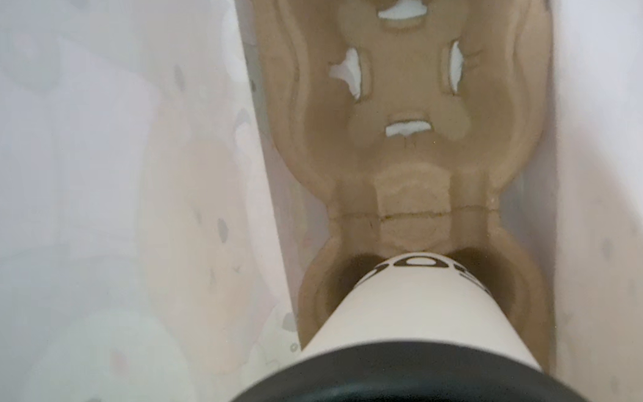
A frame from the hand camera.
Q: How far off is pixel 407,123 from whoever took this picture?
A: 17.5 centimetres
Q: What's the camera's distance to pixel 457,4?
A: 16.0 centimetres
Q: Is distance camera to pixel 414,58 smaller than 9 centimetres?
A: nope
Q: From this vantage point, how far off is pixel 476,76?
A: 16.2 centimetres
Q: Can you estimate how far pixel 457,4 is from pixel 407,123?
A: 4.5 centimetres
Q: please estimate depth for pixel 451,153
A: 16.8 centimetres
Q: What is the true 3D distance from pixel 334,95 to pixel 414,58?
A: 3.5 centimetres
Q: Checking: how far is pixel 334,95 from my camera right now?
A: 17.8 centimetres
